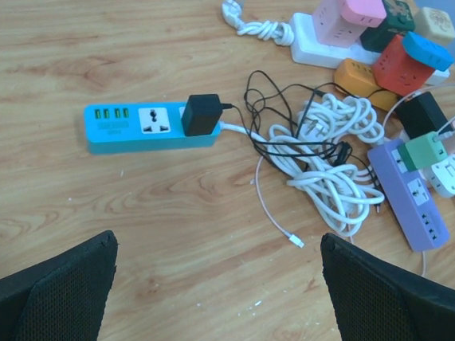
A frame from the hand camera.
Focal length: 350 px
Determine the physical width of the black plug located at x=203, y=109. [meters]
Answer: 0.043 meters
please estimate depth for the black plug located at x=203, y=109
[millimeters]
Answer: 372 millimeters
